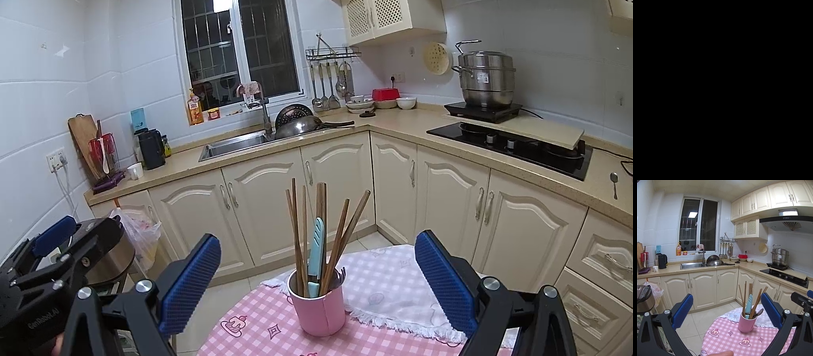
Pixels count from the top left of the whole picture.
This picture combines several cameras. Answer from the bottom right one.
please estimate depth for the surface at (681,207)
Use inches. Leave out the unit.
47.6

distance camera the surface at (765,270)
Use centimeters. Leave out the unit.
119.1

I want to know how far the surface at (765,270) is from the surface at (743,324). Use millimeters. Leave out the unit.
1056

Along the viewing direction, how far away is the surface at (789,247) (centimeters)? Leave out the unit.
108.0

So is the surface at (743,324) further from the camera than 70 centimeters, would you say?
No.

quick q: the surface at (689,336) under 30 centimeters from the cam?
No.

